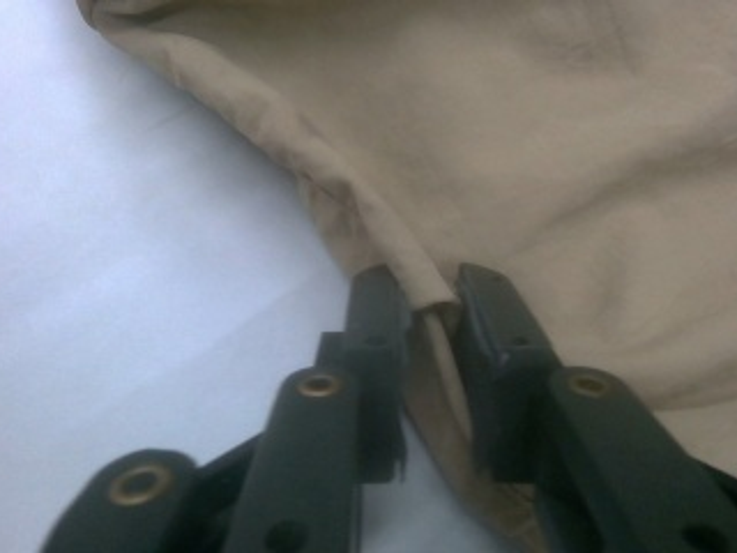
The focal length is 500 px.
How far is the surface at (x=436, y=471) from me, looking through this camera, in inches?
Approx. 3.5 inches
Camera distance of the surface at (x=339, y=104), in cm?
Approx. 13.7 centimeters
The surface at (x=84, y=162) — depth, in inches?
Approx. 5.2 inches
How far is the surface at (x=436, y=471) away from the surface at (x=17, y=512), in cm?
Approx. 8.1 centimeters
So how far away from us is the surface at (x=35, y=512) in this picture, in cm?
Approx. 9.7 centimeters
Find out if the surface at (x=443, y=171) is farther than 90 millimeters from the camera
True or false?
True
